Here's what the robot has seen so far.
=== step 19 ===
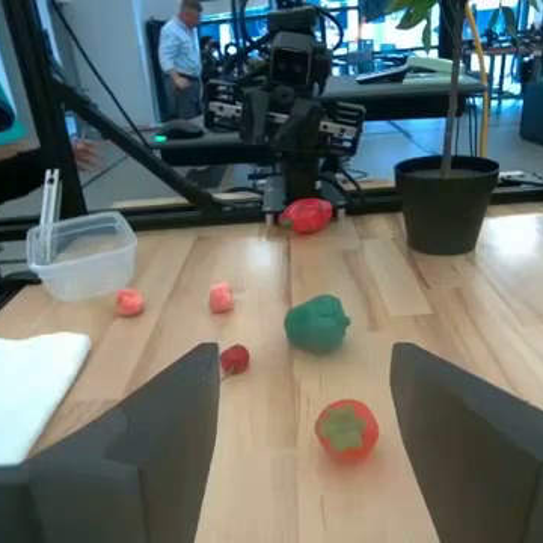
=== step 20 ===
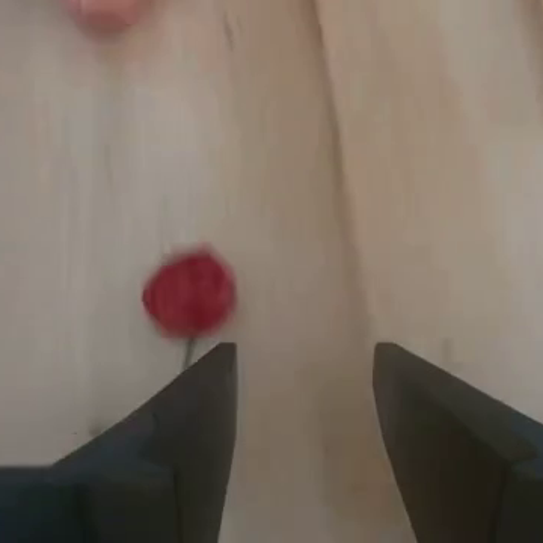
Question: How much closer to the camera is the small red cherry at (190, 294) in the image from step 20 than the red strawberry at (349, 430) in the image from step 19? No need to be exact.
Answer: 17 centimeters

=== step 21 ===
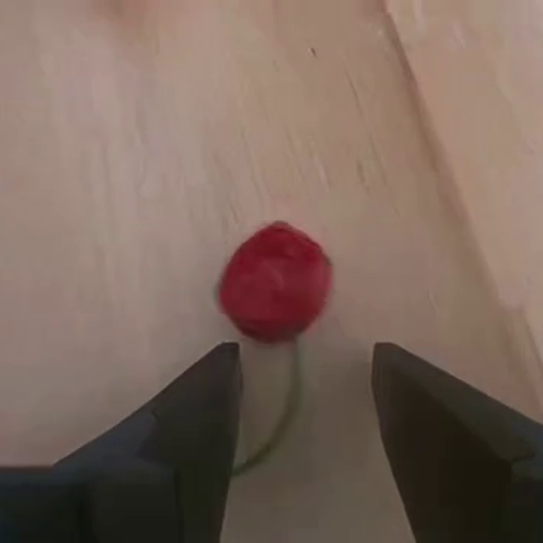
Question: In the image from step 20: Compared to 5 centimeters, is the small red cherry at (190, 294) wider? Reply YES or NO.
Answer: NO

